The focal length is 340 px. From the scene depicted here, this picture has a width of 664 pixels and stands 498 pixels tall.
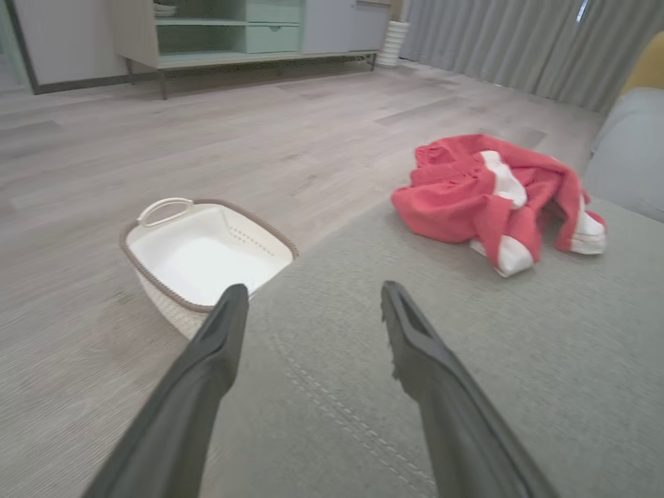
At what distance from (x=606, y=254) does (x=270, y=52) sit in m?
2.193

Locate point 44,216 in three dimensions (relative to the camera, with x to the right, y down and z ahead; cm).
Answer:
(-74.1, -8.6, 81.5)

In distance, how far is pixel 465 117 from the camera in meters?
2.192

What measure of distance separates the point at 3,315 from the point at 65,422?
0.944ft

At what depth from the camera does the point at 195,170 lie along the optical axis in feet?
3.697

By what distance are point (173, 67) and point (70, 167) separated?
0.831 m

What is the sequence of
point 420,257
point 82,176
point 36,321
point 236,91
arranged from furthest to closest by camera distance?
point 236,91 > point 82,176 > point 36,321 > point 420,257

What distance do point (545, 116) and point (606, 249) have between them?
2.786 m

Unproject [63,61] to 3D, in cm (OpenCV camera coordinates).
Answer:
(-128.3, -90.6, 153.0)

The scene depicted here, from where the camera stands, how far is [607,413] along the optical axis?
194 mm

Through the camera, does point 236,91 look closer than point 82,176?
No

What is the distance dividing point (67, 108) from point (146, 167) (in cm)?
72.2

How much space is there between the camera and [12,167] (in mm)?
983

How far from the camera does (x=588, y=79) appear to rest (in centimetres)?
299.7

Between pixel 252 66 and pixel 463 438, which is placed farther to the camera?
pixel 252 66

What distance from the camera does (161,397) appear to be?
0.065 metres

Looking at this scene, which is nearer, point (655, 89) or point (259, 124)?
point (259, 124)

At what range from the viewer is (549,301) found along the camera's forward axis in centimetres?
25.9

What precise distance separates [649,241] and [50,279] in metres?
0.967

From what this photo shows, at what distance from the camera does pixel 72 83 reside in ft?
5.251

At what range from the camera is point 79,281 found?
0.669m

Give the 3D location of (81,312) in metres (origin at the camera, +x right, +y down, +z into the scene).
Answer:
(-0.483, 0.123, 0.611)

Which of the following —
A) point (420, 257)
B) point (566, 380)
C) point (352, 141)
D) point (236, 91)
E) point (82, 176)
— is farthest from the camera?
point (236, 91)
